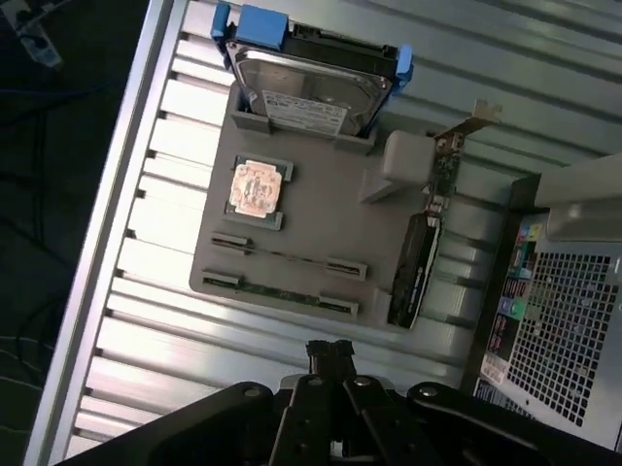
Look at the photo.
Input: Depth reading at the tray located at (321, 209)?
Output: About 36.0 cm.
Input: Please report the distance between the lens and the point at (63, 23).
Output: About 118.8 cm.
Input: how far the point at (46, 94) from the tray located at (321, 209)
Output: About 123.9 cm.
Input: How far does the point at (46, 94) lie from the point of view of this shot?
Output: About 117.7 cm.
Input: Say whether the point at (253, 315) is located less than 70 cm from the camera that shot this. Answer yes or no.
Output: Yes.
